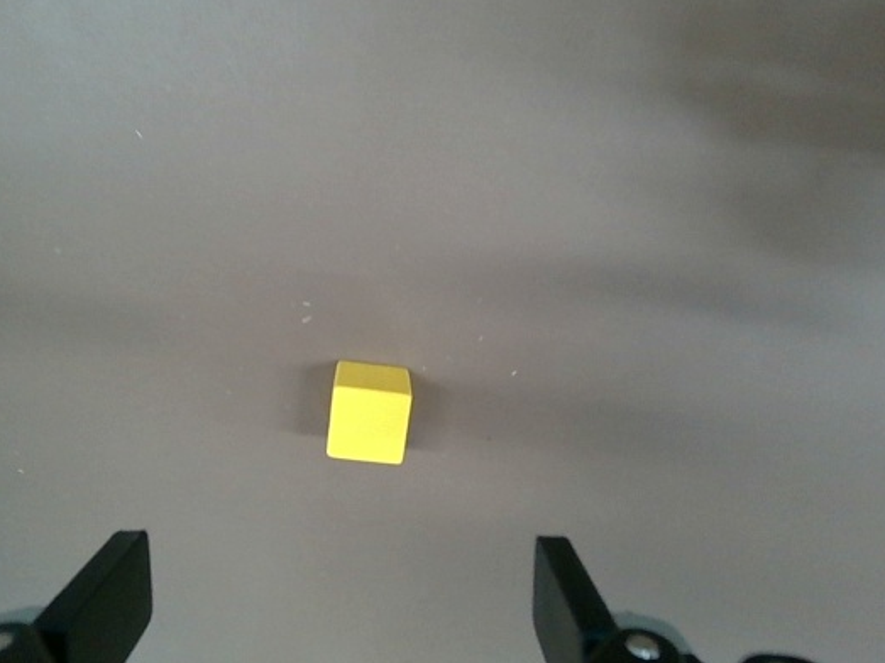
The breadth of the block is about 0.050 metres.
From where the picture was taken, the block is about 0.412 metres away.
